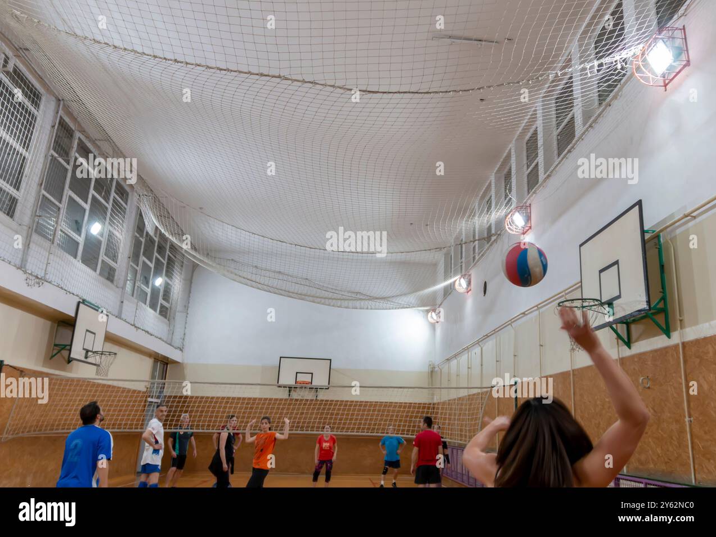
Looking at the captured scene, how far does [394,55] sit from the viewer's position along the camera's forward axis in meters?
8.21

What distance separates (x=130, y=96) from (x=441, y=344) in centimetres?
1204

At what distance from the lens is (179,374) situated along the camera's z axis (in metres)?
18.3

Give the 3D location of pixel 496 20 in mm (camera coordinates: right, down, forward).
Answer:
(1946, -3492, 7635)

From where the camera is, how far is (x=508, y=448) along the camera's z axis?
128 cm

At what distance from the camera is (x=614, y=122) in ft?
21.4

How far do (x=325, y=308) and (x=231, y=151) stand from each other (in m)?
9.48

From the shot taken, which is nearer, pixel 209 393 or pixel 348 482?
pixel 348 482

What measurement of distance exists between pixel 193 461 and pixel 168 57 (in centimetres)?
1295

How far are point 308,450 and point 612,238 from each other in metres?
13.6

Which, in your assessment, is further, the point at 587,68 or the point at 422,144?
the point at 422,144

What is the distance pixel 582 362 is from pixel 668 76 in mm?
3526

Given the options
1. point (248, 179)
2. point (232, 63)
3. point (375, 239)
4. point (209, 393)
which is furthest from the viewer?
point (209, 393)

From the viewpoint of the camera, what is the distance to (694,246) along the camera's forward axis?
4834 millimetres

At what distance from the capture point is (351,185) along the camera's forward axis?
11383 millimetres

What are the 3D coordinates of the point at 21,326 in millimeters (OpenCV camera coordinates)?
(-6021, 1042, 9661)

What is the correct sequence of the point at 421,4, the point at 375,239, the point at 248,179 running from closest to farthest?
the point at 421,4, the point at 248,179, the point at 375,239

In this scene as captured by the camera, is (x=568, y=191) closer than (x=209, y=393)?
Yes

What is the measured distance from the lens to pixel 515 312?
32.4 ft

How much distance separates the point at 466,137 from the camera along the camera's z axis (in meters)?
10.2

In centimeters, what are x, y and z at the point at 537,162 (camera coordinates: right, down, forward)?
(319, -187, 962)

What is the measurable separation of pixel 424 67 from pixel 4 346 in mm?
8392

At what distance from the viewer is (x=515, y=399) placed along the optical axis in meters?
8.48
